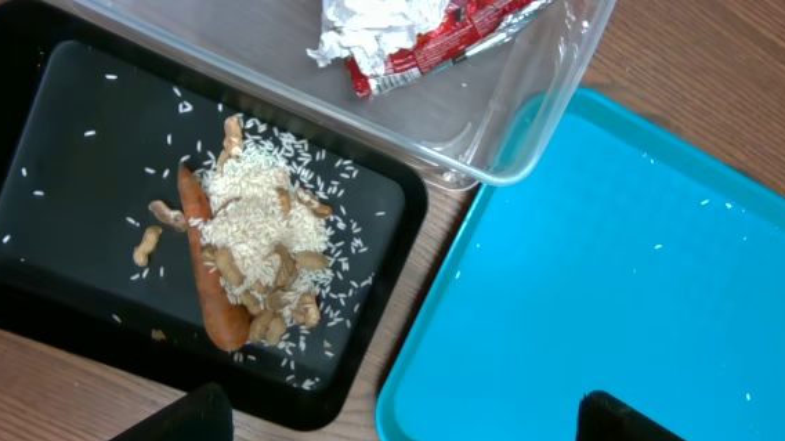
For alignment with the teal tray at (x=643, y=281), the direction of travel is right.
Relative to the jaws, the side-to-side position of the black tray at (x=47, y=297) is 243 mm to the left.
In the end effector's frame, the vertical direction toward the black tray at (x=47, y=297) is down.
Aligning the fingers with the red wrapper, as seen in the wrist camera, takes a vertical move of 70 mm up.
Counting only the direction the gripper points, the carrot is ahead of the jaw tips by 171 mm.
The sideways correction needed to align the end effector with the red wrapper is 28 mm to the right.
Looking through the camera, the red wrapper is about 283 mm away.
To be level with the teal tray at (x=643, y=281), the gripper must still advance 231 mm.
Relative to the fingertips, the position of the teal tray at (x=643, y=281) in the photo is higher.
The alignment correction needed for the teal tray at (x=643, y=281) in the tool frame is 184 mm to the right and 102 mm down.
